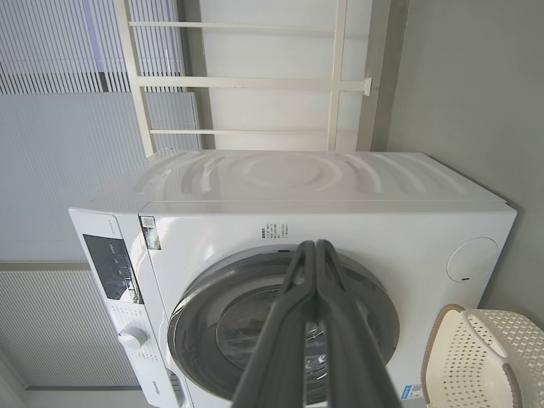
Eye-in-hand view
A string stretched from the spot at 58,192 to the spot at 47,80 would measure 48.4 cm.
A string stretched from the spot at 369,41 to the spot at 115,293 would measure 115.7 cm.
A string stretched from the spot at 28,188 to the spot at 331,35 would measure 147.5 cm.
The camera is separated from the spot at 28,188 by 135.6 cm.
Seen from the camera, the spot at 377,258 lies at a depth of 44.7 cm.
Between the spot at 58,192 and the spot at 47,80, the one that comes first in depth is the spot at 47,80.
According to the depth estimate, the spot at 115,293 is 49.5 cm from the camera.
